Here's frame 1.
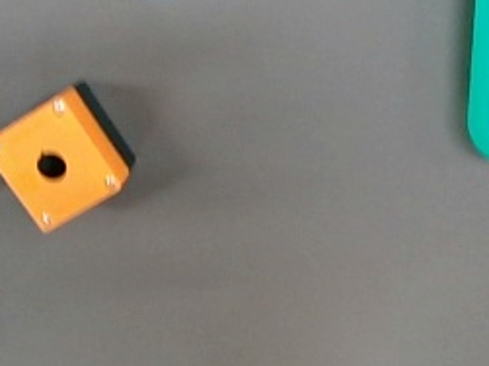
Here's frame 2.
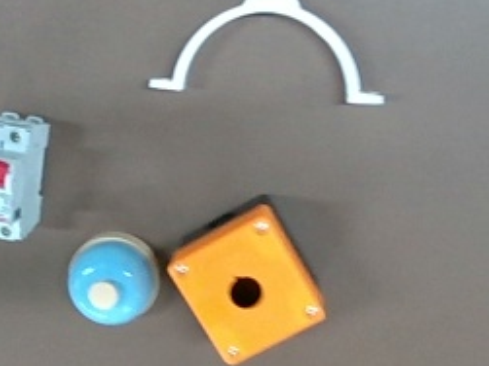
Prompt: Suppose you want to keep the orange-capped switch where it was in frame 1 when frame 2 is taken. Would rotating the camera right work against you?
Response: no

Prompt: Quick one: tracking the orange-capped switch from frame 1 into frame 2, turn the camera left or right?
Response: right

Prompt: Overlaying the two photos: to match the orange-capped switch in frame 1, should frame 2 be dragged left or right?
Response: left

